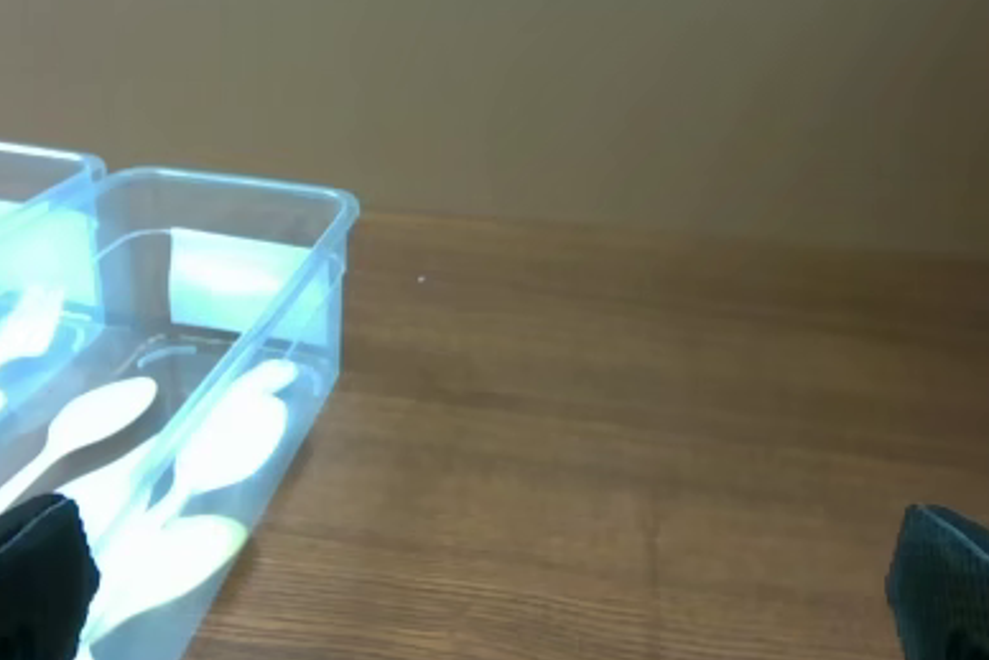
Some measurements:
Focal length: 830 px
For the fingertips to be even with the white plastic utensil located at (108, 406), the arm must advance 25.2 centimetres.
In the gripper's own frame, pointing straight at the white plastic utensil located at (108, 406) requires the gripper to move down.
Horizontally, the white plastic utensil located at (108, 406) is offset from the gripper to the left.
